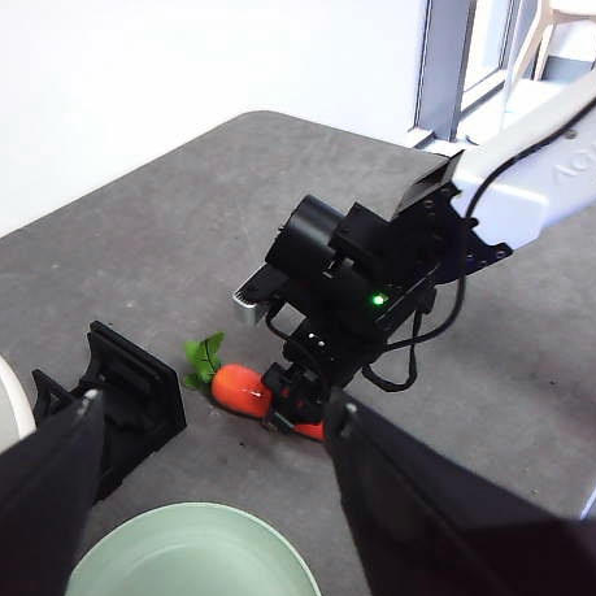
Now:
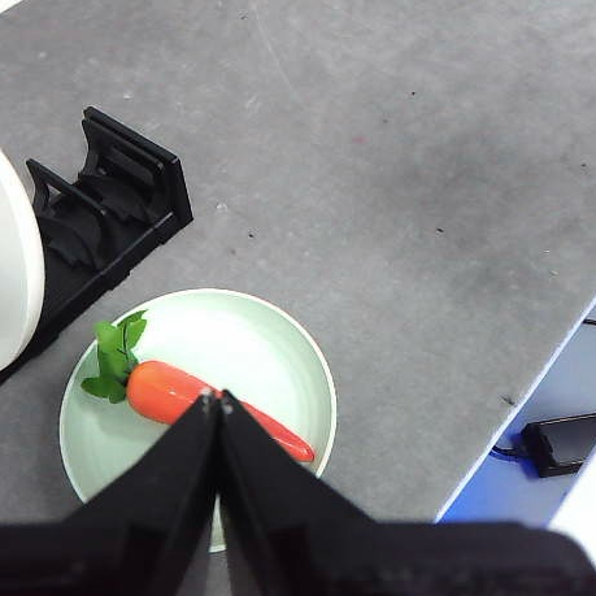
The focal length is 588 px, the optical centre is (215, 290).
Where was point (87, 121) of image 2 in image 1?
[92, 333]
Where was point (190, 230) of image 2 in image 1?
[183, 437]
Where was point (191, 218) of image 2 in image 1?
[184, 425]
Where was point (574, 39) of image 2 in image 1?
[530, 265]
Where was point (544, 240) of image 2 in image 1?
[524, 458]
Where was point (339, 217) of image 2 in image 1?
hidden
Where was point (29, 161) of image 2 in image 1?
[35, 371]
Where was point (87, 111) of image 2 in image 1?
[93, 324]
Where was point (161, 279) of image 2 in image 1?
[153, 489]
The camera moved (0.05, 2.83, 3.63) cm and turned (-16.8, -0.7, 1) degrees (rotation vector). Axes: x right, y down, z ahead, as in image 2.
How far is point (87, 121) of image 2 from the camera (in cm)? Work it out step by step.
Same point in image 1: (92, 333)
Lens distortion: small
Without the rotation = (92, 333) rotated by (16.8, 0.7, -1) degrees = (96, 161)
Disparity in y = 161 − 121 = 40 px
Pixels from centre = 161 − 290 = -129 px
Depth = (focal length × move down − pixels from centre × move ahead) ÷ disparity = (588 × 2.83 − (-129) × 3.63) ÷ 40 = (1664.04 − (-468.27)) ÷ 40 = 2132.31 ÷ 40 = 53.3 cm
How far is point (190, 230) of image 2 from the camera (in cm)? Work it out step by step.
Same point in image 1: (183, 437)
Lens distortion: small
Without the rotation = (183, 437) rotated by (16.8, 0.7, -1) degrees = (192, 262)
Disparity in y = 262 − 230 = 32 px
Pixels from centre = 262 − 290 = -28 px
Depth = (focal length × move down − pixels from centre × move ahead) ÷ disparity = (588 × 2.83 − (-28) × 3.63) ÷ 32 = (1664.04 − (-101.64)) ÷ 32 = 1765.68 ÷ 32 = 55.2 cm
